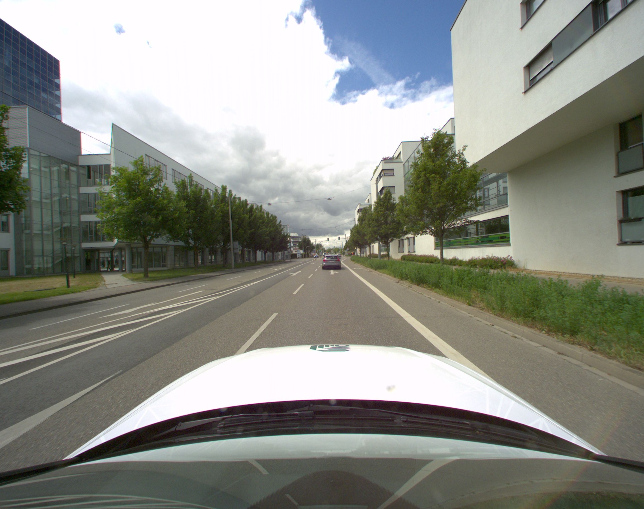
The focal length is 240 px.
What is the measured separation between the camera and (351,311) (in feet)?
20.7

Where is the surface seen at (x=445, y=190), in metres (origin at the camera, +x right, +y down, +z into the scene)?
(5.00, -2.62, 10.17)

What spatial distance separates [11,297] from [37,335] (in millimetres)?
10935

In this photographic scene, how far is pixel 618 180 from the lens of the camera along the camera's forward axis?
33.5ft

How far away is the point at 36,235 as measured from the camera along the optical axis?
28207mm

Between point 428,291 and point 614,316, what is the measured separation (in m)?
4.67

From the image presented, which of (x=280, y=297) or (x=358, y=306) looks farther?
(x=280, y=297)

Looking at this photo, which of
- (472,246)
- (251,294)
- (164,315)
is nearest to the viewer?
(164,315)

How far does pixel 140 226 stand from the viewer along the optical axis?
61.9 ft

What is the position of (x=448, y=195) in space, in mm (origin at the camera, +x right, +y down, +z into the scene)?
(5686, -2647, 11203)

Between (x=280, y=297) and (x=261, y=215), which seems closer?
(x=280, y=297)

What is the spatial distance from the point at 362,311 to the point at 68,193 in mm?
42326

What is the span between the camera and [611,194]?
10.5 m

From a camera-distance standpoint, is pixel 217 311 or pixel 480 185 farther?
pixel 480 185

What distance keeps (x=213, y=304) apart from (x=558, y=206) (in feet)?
57.2

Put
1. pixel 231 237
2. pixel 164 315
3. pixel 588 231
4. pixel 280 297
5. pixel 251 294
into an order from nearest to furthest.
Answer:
pixel 164 315 < pixel 280 297 < pixel 251 294 < pixel 588 231 < pixel 231 237

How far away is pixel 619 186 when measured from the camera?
33.4 ft

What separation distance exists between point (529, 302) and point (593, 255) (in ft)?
35.3

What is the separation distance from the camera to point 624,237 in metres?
10.1

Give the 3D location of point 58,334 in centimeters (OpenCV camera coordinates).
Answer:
(-614, 184, 552)

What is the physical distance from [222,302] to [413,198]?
29.2 ft

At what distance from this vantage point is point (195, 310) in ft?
23.3

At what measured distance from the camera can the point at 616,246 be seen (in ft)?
34.1
